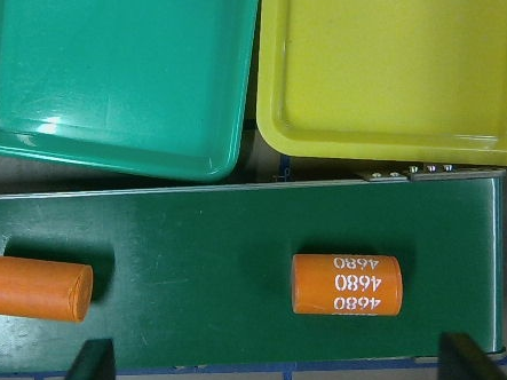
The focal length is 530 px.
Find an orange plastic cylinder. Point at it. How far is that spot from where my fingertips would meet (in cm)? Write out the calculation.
Where the fingertips would meet: pixel (272, 347), depth ≈ 16.0 cm
Orange plastic cylinder: pixel (331, 284), depth ≈ 41.4 cm
Forward = object depth − fingertip depth = 41.4 − 16.0 = 25.4 cm
Right of the fingertips ≈ 6.4 cm
Down from the fingertips ≈ 4.3 cm
Total distance = √(forward² + right² + down²) = √(25.4² + 6.4² + 4.3²) = 26.5 cm
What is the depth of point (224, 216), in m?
0.436
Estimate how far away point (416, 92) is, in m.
0.492
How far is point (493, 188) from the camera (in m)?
0.435
